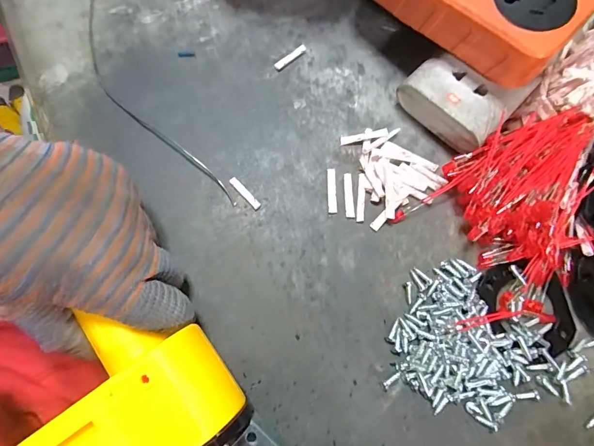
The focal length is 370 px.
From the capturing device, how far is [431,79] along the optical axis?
0.753 feet

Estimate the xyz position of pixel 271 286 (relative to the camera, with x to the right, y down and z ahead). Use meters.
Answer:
(-0.016, 0.039, 0.230)

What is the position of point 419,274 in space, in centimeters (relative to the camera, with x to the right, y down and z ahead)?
(7.4, 3.1, 22.6)

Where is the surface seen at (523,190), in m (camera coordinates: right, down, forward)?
(0.130, -0.019, 0.215)

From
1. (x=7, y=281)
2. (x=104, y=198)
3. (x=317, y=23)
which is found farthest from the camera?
(x=317, y=23)

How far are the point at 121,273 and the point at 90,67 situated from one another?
6.83 inches

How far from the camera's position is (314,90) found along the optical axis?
0.257 m

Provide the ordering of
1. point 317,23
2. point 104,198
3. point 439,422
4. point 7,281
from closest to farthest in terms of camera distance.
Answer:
point 7,281 → point 104,198 → point 439,422 → point 317,23

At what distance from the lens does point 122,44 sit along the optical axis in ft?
0.865

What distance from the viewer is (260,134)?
0.247m

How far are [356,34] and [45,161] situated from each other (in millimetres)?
212

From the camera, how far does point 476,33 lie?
0.671 feet

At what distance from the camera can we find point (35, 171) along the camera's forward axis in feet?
0.537

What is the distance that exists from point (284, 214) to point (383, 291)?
3.05 inches

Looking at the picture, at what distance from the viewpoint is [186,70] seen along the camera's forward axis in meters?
0.261

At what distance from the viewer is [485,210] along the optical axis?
8.47 inches

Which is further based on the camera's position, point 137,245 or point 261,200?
point 261,200

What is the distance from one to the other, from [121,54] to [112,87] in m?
0.028

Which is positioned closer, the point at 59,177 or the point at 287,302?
the point at 59,177

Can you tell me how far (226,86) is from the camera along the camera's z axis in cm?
25.7

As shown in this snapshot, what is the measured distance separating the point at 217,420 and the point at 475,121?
0.212 m

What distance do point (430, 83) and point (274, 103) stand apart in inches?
3.96

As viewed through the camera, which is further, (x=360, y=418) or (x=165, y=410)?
(x=360, y=418)
